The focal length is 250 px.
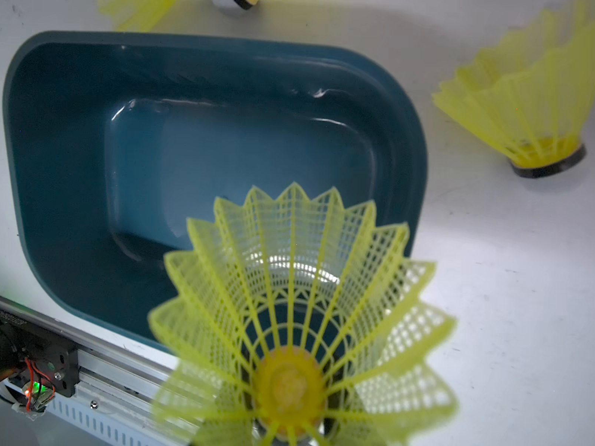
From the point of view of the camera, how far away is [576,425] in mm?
178

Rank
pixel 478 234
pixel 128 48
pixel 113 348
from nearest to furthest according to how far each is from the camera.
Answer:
pixel 128 48 → pixel 478 234 → pixel 113 348

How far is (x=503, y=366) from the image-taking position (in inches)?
7.05

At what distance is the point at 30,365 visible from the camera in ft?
0.888

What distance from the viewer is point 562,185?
0.151 metres

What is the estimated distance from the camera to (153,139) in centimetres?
19.3

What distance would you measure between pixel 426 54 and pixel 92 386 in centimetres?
43.0

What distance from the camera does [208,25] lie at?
0.169m

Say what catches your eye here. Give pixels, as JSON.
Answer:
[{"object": "yellow-green shuttlecock", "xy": [292, 308]}]

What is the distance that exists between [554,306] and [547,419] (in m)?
0.078

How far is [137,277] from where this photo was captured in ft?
0.621

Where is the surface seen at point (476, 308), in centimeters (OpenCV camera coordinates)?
(11.9, 5.3, 17.4)

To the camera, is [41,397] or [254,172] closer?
[254,172]

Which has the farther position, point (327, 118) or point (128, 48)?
point (327, 118)

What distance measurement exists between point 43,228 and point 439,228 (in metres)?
0.274

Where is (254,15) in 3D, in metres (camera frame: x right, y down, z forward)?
(-0.029, -0.127, 0.162)

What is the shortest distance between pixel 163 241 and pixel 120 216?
0.152 feet

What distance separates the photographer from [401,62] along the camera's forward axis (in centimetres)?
15.2
